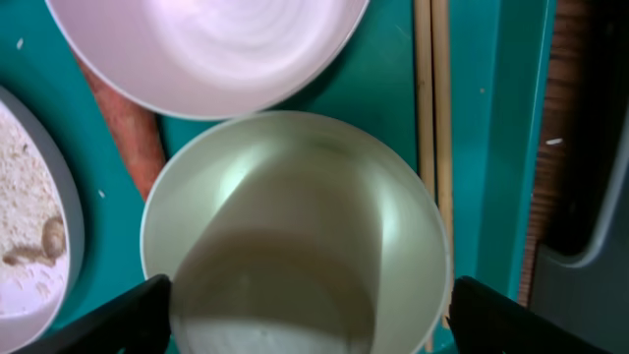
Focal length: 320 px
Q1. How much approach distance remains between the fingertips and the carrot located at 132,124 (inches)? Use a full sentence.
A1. The along-axis distance from the fingertips to the carrot located at 132,124 works out to 2.8 inches.

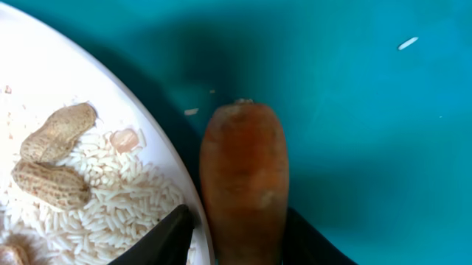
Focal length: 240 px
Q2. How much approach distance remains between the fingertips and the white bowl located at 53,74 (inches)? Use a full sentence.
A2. The along-axis distance from the fingertips to the white bowl located at 53,74 works out to 0.8 inches.

